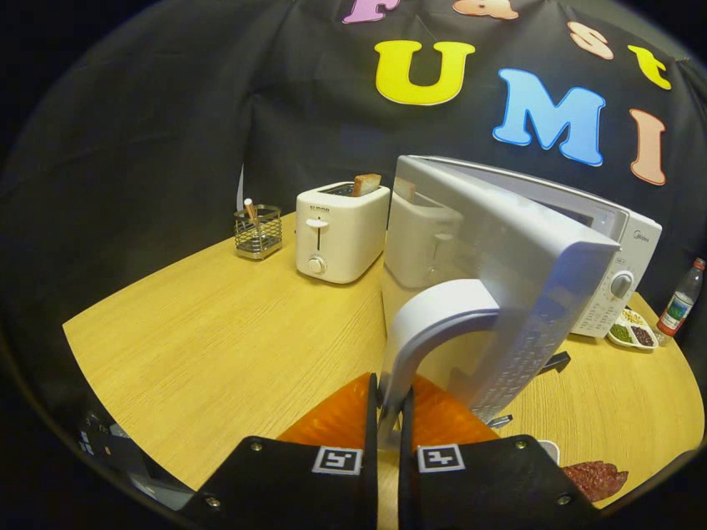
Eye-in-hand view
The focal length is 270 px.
How far off is the white toaster at [339, 231] from the wooden table at [214, 350]?
=> approx. 271 mm
Any idea how far the surface at [525, 148] is from the surface at [553, 147]?
=> approx. 90 mm
Of the surface at [525, 148] and the wooden table at [214, 350], is the latter farther from the camera? Return a boolean.
=> false
Camera-wise, the surface at [364, 133] or the white toaster at [339, 231], which is closer?
=> the white toaster at [339, 231]
Give me the depth of the surface at [314, 103].
=> approx. 781 mm
Tell me the distance from the viewpoint to the surface at [553, 147].
=> approx. 545 mm
What is the true 3D distance from the surface at [578, 434] to the surface at [314, 103]?
=> approx. 1124 mm
